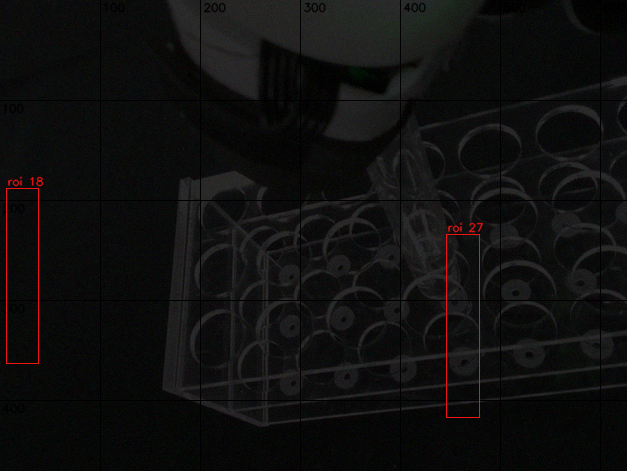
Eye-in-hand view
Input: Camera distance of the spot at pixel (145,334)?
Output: Around 11.7 in.
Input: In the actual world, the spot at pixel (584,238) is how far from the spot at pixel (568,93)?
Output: I get 2.8 in.
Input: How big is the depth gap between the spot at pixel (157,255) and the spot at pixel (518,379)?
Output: Just about 3.4 in.
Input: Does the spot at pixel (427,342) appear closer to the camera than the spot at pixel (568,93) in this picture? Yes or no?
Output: No
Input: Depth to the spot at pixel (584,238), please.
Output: I'd estimate 9.5 in.
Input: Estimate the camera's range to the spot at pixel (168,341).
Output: Maybe 7.9 in.
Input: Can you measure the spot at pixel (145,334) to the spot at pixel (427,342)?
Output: It comes to 5.5 in.
